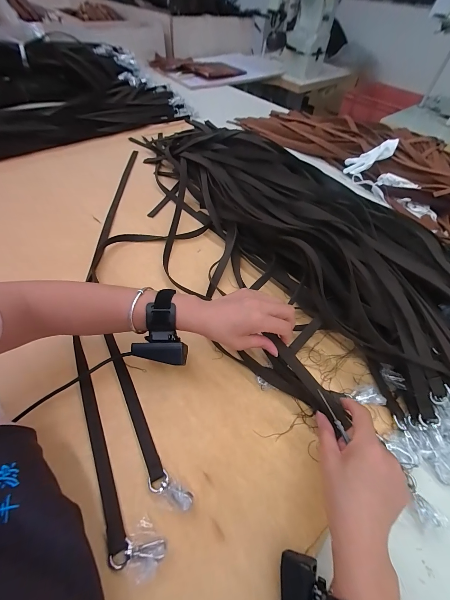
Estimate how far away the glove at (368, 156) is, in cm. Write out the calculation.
Opposite edges: (343, 171), (397, 145)
Physical size: about 17.7 cm
Apparent size = sqrt((397 - 343)^2 + (171 - 145)^2) = 60 px
Focal length: about 260 px
Distance from the camera = focal length * physical size / apparent size = 260 * 17.7 / 60 = 76.7 cm
